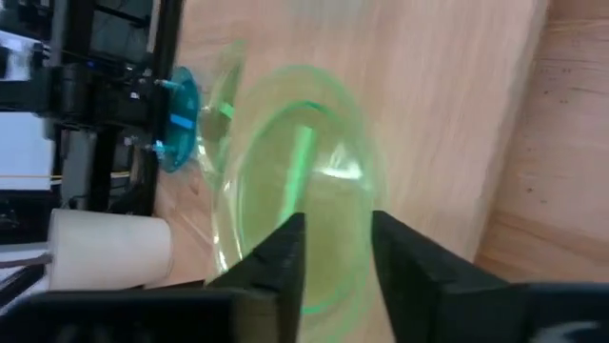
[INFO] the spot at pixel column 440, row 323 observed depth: 0.060 metres
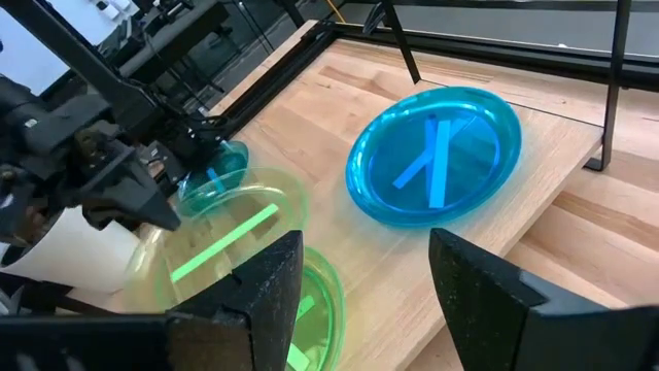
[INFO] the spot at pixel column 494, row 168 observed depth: 0.269 metres
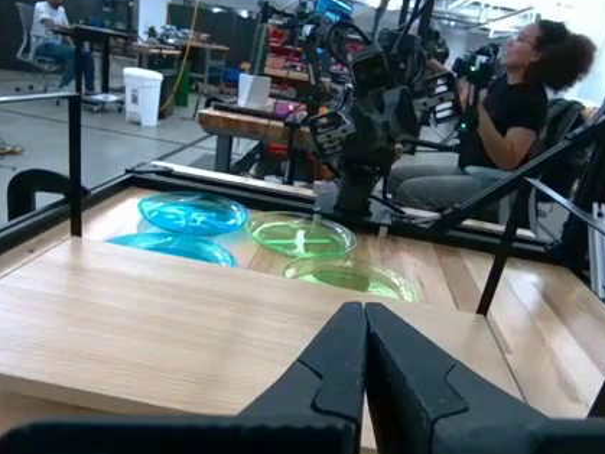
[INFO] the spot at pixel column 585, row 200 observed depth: 0.720 metres
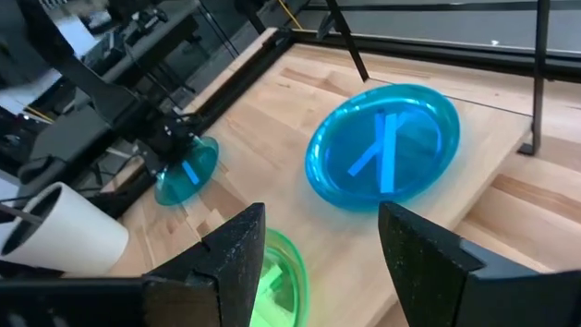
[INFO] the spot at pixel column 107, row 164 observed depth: 0.829 metres
